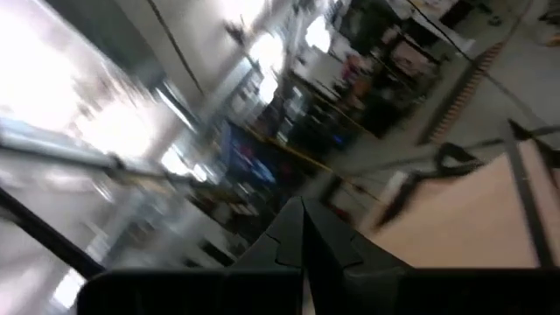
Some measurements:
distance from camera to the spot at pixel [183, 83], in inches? Estimated at 129.1 inches.
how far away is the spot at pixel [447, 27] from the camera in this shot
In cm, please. I'd say 364.2 centimetres.
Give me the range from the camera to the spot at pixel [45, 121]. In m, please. Roughly 2.285 metres from the viewpoint.
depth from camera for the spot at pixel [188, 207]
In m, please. About 3.763 metres from the camera.
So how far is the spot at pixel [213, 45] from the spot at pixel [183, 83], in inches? It comes to 22.3 inches.
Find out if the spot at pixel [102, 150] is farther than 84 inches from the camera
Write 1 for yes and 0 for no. 1
